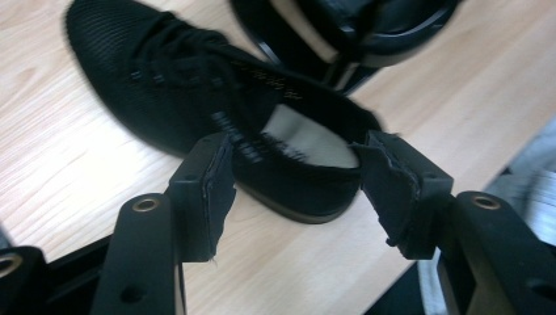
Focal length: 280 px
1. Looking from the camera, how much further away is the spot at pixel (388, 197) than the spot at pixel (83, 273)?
2.3 cm
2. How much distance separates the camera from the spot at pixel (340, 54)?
17.8 cm
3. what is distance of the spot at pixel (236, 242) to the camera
24.0 cm
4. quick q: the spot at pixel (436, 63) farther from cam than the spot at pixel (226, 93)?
yes
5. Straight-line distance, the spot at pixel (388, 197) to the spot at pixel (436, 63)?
26.2 cm
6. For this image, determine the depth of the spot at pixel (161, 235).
6.3 cm
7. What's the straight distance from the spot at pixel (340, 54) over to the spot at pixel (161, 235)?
15.6 cm
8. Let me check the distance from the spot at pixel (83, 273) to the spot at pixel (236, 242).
17.9 cm
